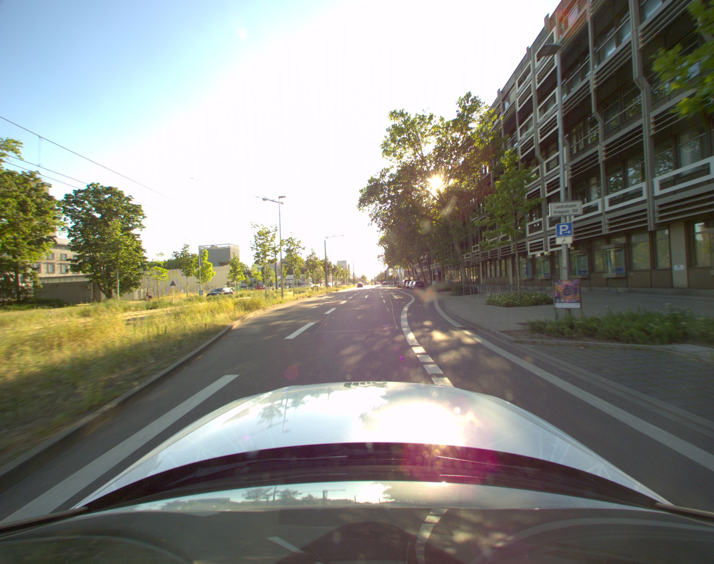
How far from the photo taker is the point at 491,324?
337 inches

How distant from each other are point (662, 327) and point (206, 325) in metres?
11.9

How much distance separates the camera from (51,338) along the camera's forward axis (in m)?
6.19

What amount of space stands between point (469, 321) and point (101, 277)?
4677 centimetres

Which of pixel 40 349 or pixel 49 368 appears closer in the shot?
pixel 49 368

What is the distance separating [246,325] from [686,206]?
19.7m

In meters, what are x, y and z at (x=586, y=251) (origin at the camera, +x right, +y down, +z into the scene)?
(14.72, -1.89, 17.49)

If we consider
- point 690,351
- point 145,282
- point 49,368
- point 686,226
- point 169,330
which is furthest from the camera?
point 145,282

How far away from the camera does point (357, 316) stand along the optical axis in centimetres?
1228

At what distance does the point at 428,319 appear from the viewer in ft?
35.0

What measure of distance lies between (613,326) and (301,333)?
320 inches

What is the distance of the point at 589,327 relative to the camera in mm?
6423

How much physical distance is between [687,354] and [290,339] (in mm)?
8204

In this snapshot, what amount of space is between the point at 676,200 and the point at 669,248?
86.2 inches

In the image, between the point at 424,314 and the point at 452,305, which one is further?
the point at 452,305

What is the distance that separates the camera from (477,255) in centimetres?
3484

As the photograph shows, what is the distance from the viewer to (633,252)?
1463 cm

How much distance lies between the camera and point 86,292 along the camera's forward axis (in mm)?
39911

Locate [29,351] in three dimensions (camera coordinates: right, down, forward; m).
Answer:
(-7.09, 1.50, 5.70)

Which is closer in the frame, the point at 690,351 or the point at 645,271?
the point at 690,351

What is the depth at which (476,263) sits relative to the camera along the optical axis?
4002cm

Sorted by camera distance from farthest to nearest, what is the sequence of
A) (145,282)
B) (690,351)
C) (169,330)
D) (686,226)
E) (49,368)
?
(145,282)
(686,226)
(169,330)
(690,351)
(49,368)

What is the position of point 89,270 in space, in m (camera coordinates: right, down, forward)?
(-37.98, -1.39, 37.20)
